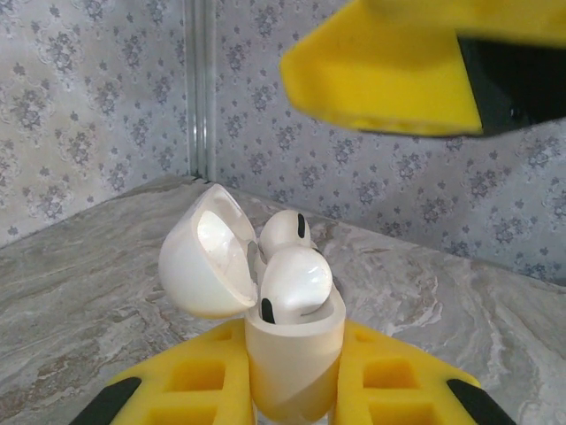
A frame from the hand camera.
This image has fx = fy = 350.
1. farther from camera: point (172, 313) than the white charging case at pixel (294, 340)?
Yes.
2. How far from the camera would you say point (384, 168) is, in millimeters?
604
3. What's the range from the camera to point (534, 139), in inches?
19.3
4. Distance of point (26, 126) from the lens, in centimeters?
43.6
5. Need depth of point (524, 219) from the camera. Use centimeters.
53.5
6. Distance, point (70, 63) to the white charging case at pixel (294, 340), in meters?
0.548
